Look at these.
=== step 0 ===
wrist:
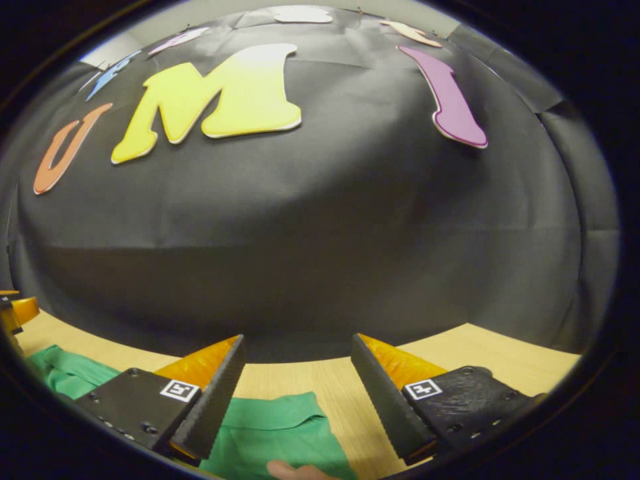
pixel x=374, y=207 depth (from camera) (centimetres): 27
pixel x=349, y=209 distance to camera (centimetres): 27
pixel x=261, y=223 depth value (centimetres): 25
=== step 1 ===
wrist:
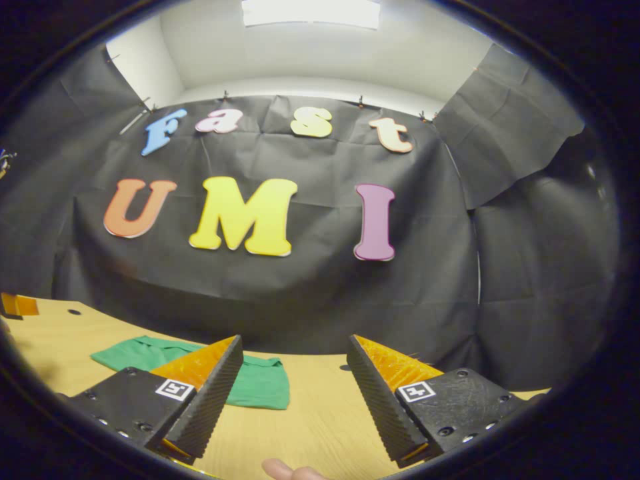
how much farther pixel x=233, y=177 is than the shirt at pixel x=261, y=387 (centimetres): 43
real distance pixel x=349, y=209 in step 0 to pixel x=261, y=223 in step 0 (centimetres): 11
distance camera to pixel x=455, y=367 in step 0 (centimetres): 19
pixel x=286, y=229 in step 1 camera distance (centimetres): 71
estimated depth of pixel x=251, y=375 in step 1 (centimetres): 36
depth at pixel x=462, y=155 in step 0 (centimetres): 28
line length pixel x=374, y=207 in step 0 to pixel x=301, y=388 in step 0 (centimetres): 27
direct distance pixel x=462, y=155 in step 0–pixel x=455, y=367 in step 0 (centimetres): 37
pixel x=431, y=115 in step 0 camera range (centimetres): 26
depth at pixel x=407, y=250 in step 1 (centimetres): 74
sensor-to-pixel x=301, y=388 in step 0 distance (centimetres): 19
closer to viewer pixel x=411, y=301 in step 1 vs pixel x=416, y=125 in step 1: pixel x=411, y=301 in step 1
